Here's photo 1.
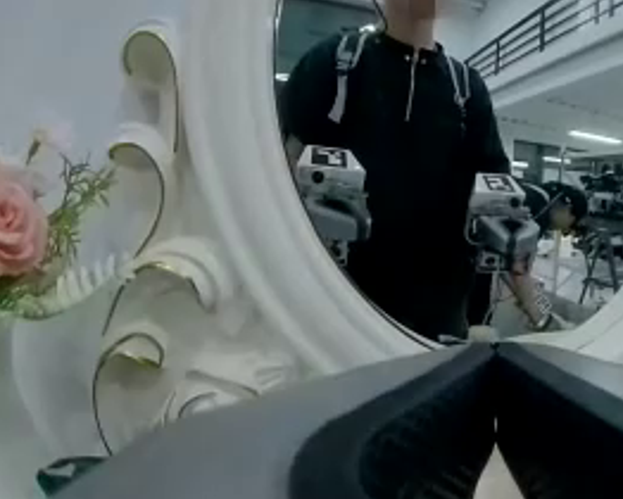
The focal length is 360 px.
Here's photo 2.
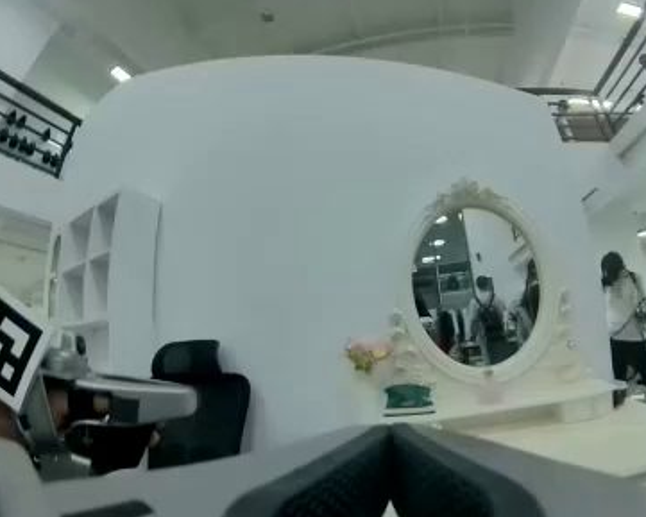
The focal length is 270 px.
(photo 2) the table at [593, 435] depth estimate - 37.2 centimeters.
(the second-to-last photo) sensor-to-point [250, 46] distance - 20.7 centimeters.
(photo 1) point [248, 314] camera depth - 23.6 centimeters.
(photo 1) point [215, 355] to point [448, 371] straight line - 18.4 centimeters.
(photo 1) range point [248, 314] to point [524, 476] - 17.8 centimeters.
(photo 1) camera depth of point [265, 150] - 21.4 centimeters.
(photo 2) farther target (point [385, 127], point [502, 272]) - Point [385, 127].
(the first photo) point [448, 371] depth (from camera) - 9.4 centimeters.
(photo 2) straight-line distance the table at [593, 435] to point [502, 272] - 59.8 centimeters.
